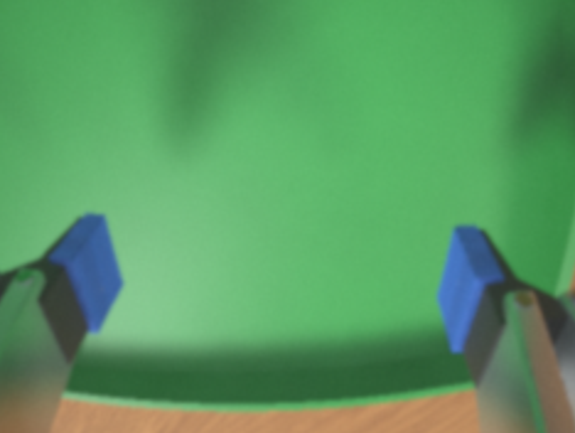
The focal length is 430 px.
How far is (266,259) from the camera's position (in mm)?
152

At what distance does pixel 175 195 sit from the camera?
0.140 meters

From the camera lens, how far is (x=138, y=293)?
0.166m

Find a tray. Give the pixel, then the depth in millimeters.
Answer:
(219,20), 109 millimeters

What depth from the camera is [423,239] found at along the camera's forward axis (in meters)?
0.144

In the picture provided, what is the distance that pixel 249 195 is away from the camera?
13.8 cm

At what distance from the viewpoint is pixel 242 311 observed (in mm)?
167

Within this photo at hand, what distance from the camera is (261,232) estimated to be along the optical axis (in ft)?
0.478

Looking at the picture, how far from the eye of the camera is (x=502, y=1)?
0.100m
